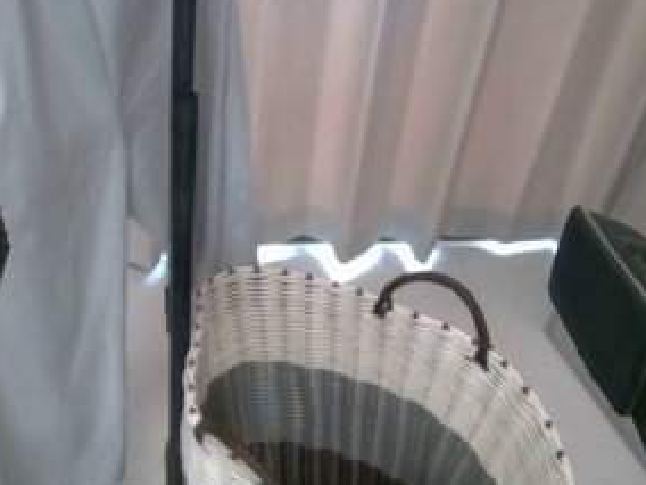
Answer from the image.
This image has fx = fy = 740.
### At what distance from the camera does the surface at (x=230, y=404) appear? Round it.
1.0 m

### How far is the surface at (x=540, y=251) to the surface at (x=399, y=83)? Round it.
0.6 m

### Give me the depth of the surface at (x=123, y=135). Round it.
0.7 m

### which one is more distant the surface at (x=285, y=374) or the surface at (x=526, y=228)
the surface at (x=526, y=228)

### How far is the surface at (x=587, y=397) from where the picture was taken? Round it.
1.5 m

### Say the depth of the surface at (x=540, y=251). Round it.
1.9 m

